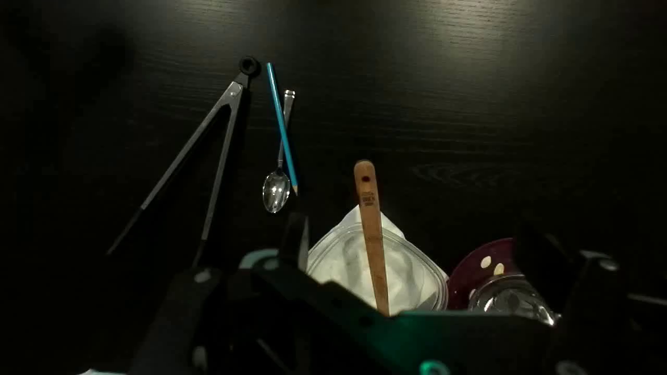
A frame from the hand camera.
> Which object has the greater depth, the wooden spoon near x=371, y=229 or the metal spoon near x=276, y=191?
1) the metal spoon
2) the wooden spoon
1) the metal spoon
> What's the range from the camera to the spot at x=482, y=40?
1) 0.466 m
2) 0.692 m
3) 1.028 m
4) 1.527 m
1) 0.466 m
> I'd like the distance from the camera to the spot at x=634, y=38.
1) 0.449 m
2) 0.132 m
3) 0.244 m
1) 0.449 m
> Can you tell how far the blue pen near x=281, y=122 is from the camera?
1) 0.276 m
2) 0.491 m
2) 0.491 m
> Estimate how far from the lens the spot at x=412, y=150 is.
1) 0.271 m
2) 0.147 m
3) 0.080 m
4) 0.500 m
4) 0.500 m
